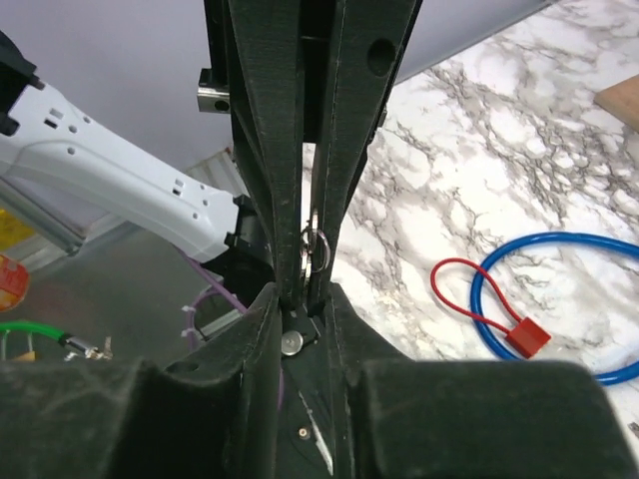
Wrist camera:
Prompt: checking depth order, the spot at (236, 400) or the spot at (423, 355) nearer the camera?
Response: Checking the spot at (236, 400) against the spot at (423, 355), the one with less depth is the spot at (236, 400).

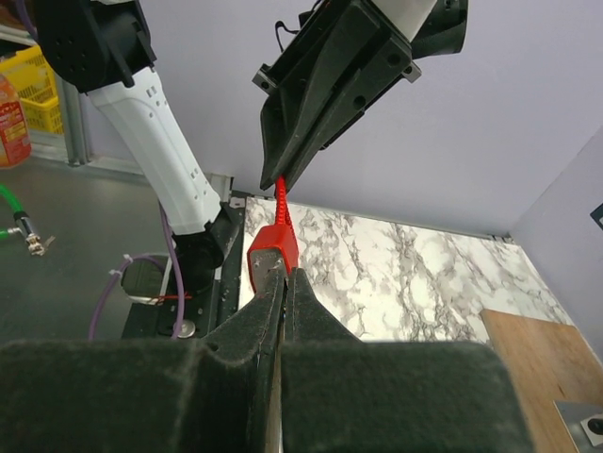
Prompt: checking depth order, the spot at (440, 39) or the spot at (444, 251) nearer the camera?
Response: Checking the spot at (440, 39) against the spot at (444, 251), the one with less depth is the spot at (440, 39).

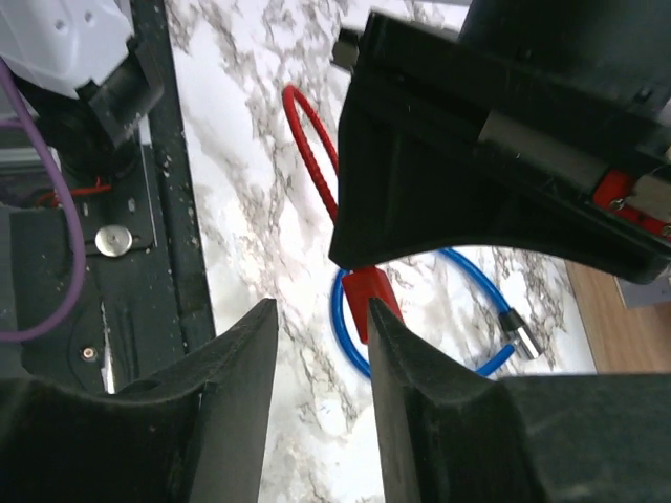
Prompt: checking depth order, the spot at (56, 46) or the spot at (520, 243) nearer the camera?
Response: Checking the spot at (56, 46) against the spot at (520, 243), the one with less depth is the spot at (520, 243).

